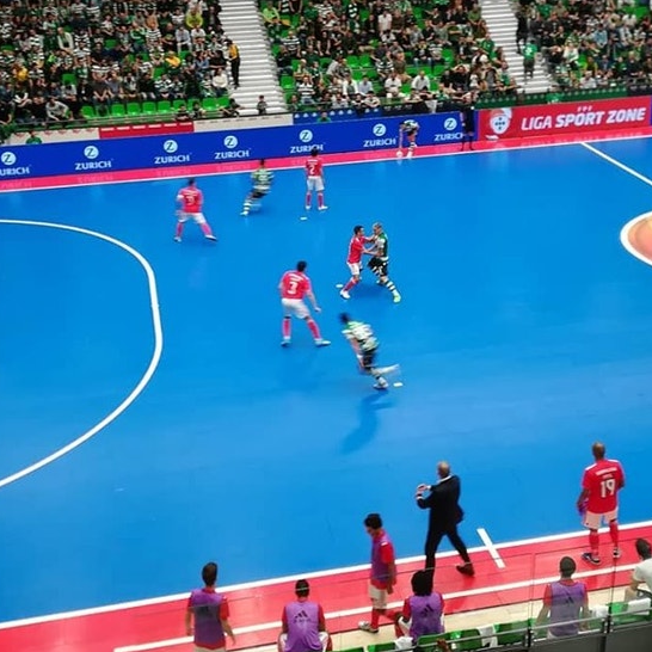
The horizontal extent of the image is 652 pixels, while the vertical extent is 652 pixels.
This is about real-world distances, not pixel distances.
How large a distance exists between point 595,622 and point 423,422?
6805 mm

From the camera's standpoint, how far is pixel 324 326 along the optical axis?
810 inches

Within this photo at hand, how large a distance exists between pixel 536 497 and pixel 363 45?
26537mm

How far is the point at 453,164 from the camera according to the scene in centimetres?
3180

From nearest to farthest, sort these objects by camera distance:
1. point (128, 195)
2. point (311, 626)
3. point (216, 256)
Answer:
point (311, 626) → point (216, 256) → point (128, 195)

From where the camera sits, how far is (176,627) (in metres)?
11.5

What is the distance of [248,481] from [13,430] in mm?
4311

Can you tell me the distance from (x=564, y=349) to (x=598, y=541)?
21.4 feet

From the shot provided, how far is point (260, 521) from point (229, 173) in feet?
61.3

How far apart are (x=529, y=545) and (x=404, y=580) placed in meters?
1.89

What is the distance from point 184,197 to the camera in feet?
80.6

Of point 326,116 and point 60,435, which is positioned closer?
point 60,435

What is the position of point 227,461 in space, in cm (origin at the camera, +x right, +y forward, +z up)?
(-153, 1605, -211)

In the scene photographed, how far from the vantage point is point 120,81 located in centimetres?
3447

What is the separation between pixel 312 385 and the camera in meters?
18.3

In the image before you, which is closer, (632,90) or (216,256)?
(216,256)

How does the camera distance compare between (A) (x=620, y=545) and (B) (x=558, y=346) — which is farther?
(B) (x=558, y=346)

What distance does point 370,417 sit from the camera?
17.2 metres

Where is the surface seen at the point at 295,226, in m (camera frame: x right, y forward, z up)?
(-0.78, 26.38, 2.58)

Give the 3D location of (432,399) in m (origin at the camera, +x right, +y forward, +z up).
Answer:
(1.84, 17.59, -1.26)

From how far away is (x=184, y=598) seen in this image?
13.0 meters

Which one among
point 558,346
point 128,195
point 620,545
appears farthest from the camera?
point 128,195

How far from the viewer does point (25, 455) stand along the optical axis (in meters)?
16.4
